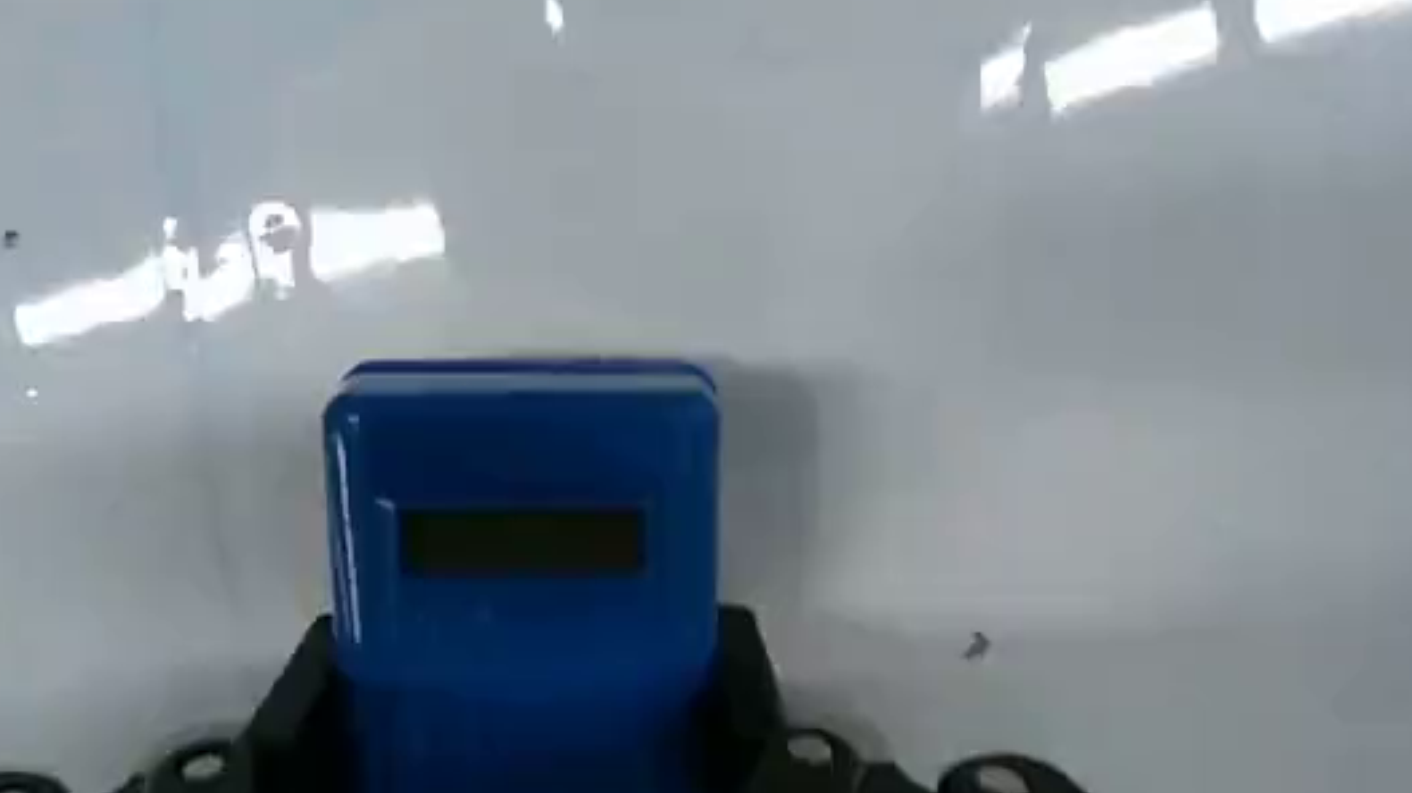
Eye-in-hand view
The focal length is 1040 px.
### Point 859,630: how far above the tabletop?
Point 859,630 is 0.000 metres above the tabletop.

